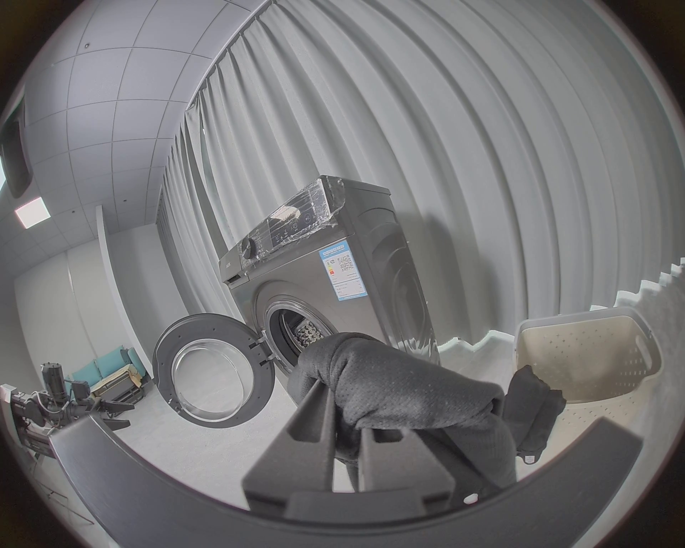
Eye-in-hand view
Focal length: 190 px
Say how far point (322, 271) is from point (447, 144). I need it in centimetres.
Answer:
about 79.9 centimetres
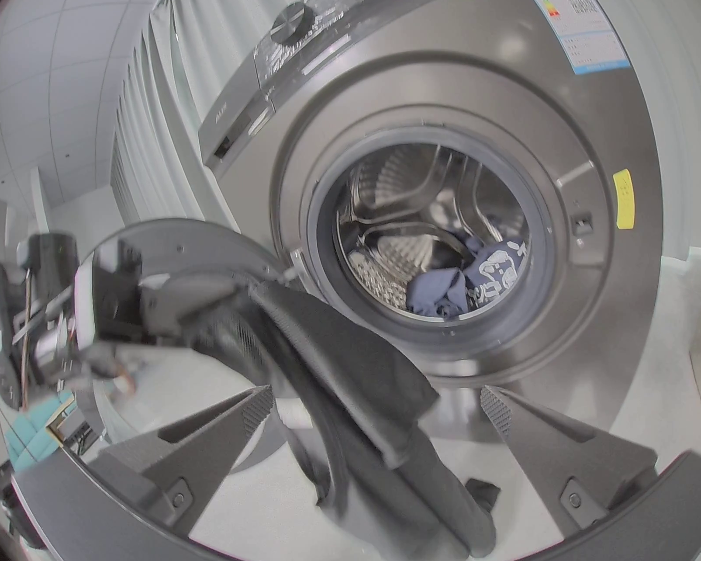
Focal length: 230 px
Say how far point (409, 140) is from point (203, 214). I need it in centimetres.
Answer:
about 134.9 centimetres
